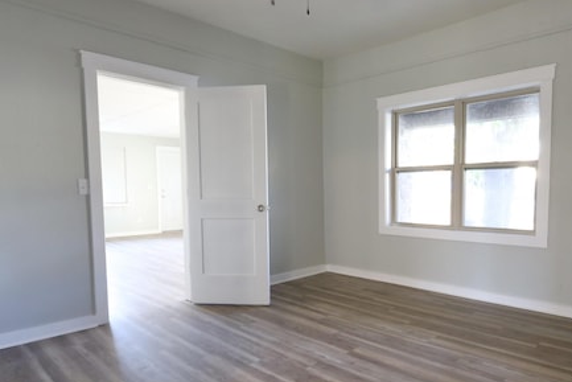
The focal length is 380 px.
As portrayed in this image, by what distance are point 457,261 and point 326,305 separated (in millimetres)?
1459

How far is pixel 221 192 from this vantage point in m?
3.80

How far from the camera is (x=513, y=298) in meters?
3.38

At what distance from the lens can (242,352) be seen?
264 centimetres

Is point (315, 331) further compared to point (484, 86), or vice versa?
point (484, 86)

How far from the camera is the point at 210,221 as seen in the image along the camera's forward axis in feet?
12.5

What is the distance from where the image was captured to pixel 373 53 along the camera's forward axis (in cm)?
457

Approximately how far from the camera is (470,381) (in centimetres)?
208

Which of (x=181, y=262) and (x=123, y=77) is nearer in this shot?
(x=123, y=77)

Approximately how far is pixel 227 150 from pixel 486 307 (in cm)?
289

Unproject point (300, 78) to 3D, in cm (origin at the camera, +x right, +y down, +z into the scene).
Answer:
(20, -139, 487)

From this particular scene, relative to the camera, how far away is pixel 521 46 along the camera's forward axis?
11.1 ft

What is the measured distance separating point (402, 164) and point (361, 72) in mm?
1245

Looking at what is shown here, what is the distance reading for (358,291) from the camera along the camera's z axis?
13.3 ft

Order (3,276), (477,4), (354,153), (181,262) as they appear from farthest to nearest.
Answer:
(181,262) > (354,153) > (477,4) > (3,276)

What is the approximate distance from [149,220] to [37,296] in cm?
720

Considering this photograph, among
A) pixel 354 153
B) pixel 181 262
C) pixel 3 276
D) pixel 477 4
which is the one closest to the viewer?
pixel 3 276

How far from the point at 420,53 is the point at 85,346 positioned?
4125mm

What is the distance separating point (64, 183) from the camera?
10.4 feet

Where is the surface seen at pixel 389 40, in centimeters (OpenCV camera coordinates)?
(117, -167, 430)

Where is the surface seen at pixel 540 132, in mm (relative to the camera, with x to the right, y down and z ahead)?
(2270, -513, 3239)

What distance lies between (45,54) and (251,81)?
1926 millimetres

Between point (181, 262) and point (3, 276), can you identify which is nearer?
point (3, 276)
